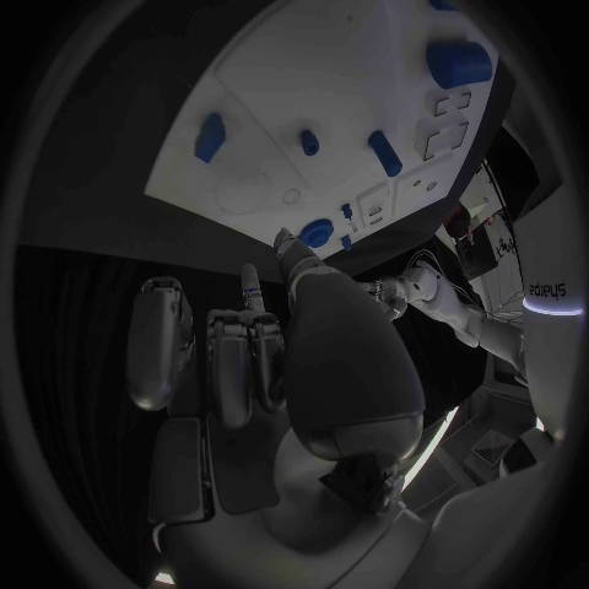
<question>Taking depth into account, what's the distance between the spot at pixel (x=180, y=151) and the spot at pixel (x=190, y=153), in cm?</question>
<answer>0.9 cm</answer>
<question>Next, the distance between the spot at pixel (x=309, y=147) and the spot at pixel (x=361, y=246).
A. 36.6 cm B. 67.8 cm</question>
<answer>A</answer>
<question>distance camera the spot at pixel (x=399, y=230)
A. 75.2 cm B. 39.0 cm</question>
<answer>B</answer>
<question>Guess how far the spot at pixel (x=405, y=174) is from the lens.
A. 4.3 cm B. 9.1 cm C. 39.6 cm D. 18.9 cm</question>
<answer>D</answer>
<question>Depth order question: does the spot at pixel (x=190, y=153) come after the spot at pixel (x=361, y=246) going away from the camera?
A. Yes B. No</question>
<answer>B</answer>
